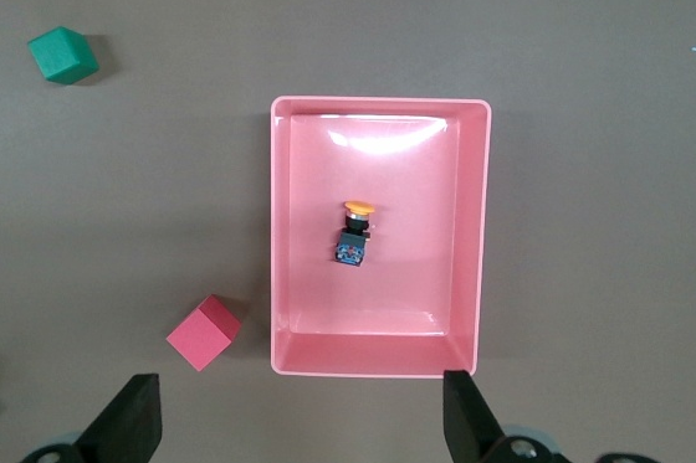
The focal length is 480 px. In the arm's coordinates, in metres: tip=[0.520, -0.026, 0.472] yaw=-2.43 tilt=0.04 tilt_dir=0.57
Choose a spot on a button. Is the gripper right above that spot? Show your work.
Button: pixel (356, 230)
Going straight down, the gripper lands at: (337, 211)
Offset right in the picture ≈ 0.024 m
Offset up in the picture ≈ -0.021 m
Picture right, in the arm's axes = (cos(yaw), sin(yaw)) = (cos(-2.43), sin(-2.43)) = (-0.757, -0.653)
Picture up, in the arm's axes = (-sin(yaw), cos(yaw)) = (0.653, -0.757)
Move = offset right × picture right + offset up × picture up = 0.024 × (-0.757, -0.653) + (-0.021) × (0.653, -0.757) = (-0.032, 0.000) m
Target = tip + move = (0.520, -0.026) + (-0.032, 0.000) = (0.488, -0.026) m
Length of the move = √((-0.032)² + 0.000²) = 0.032 m
Lined up (within 0.02 m)? 0.032 ≥ 0.02, so no
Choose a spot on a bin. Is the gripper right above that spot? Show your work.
Bin: pixel (471, 242)
Going straight down, the gripper lands at: (337, 211)
Offset right in the picture ≈ 0.160 m
Offset up in the picture ≈ -0.031 m
Picture right, in the arm's axes = (cos(yaw), sin(yaw)) = (cos(-2.43), sin(-2.43)) = (-0.757, -0.653)
Picture up, in the arm's axes = (-sin(yaw), cos(yaw)) = (0.653, -0.757)
Move = offset right × picture right + offset up × picture up = 0.160 × (-0.757, -0.653) + (-0.031) × (0.653, -0.757) = (-0.141, -0.081) m
Target = tip + move = (0.520, -0.026) + (-0.141, -0.081) = (0.379, -0.107) m
Length of the move = √((-0.141)² + (-0.081)²) = 0.163 m
Lined up (within 0.02 m)? 0.163 ≥ 0.02, so no
